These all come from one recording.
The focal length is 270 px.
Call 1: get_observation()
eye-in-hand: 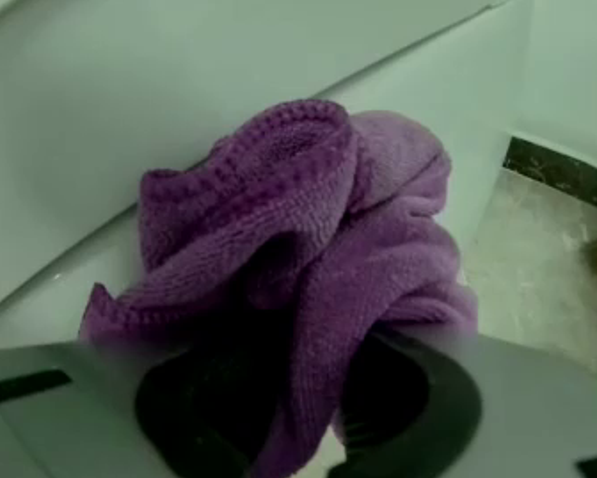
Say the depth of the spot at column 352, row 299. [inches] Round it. 4 inches.
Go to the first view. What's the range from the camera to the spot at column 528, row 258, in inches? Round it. 16 inches.
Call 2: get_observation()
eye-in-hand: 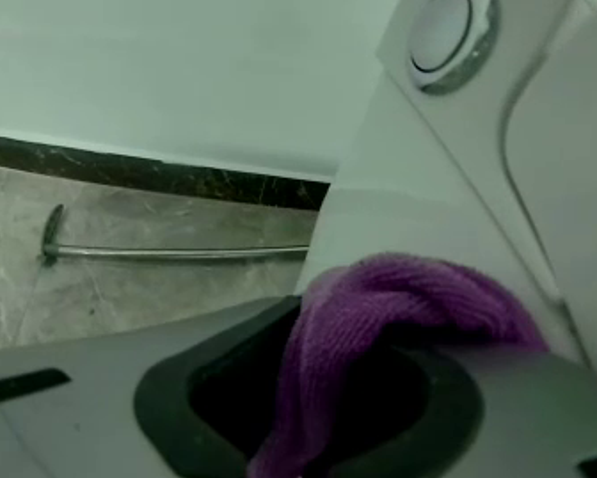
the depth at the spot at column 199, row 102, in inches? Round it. 15 inches.
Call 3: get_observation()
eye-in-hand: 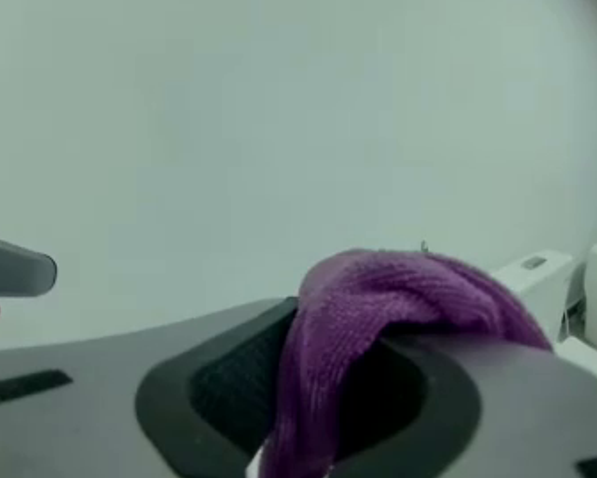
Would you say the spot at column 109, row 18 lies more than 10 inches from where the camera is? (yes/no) Yes.
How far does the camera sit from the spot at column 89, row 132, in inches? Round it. 25 inches.
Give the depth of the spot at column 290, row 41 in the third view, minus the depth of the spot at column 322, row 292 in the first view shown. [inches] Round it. 22 inches.
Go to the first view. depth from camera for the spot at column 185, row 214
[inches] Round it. 3 inches.
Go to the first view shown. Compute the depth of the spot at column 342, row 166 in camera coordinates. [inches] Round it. 3 inches.
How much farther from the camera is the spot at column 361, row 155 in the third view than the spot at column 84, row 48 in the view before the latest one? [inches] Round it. 20 inches.
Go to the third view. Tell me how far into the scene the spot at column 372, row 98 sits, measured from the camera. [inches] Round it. 30 inches.
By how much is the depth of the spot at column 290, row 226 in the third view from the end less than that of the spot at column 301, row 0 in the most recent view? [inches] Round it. 21 inches.
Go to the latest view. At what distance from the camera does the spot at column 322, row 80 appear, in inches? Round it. 28 inches.
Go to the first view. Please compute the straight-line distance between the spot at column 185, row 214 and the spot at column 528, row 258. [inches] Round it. 22 inches.
